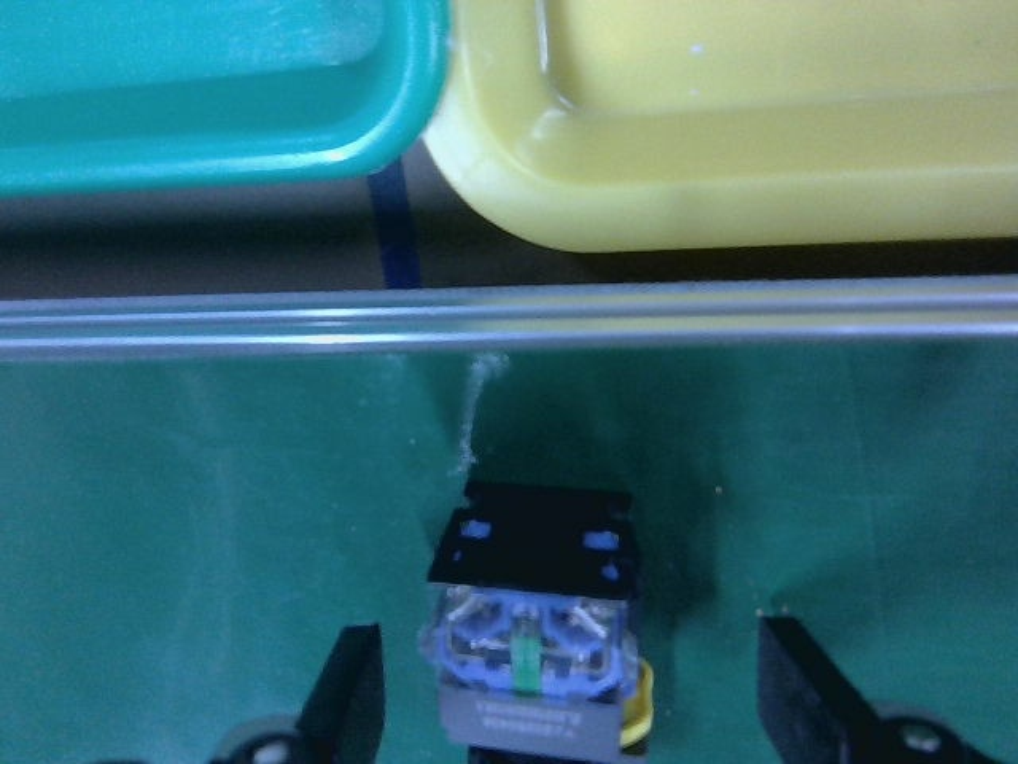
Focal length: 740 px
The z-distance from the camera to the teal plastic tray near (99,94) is 18.4 centimetres.
